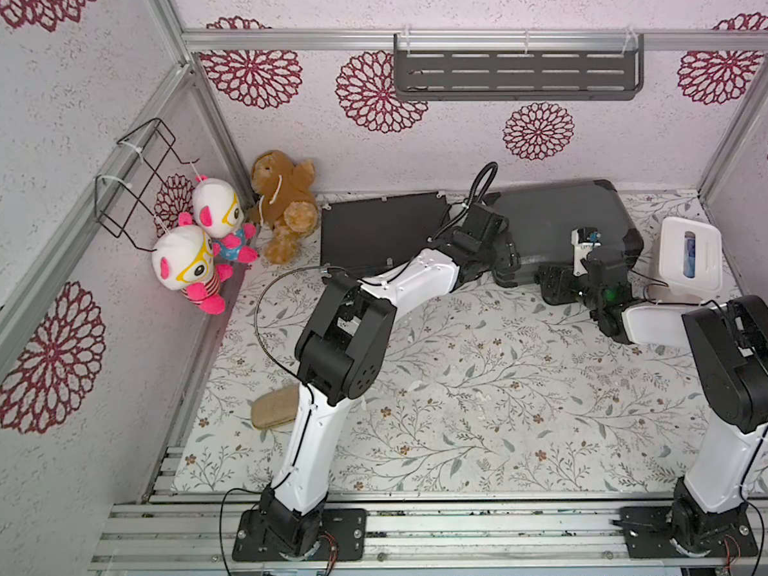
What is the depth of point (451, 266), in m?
0.716
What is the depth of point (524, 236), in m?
1.033
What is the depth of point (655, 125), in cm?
113.6
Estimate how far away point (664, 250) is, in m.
1.024
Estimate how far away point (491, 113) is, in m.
1.106
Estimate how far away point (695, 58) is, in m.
1.005
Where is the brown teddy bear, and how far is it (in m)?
(284, 187), 1.118 m
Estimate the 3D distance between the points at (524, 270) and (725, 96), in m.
0.607
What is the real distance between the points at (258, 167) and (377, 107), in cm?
32.7
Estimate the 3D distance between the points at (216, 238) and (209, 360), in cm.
24.8
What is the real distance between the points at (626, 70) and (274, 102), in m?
0.755
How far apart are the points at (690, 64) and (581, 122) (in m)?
0.251
